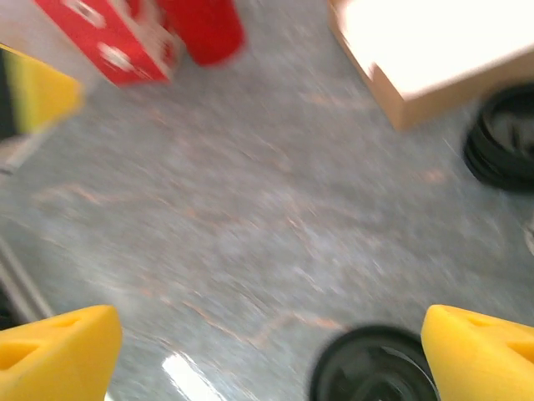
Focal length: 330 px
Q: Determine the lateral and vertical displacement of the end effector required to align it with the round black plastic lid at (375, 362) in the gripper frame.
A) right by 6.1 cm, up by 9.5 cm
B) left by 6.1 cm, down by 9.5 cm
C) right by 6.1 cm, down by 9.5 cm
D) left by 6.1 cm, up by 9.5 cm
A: C) right by 6.1 cm, down by 9.5 cm
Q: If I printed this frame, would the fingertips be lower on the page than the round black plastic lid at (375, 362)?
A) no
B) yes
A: A) no
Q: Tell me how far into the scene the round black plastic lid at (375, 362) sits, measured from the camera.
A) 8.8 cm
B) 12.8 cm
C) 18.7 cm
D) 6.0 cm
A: C) 18.7 cm
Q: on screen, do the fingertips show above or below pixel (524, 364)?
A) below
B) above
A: B) above
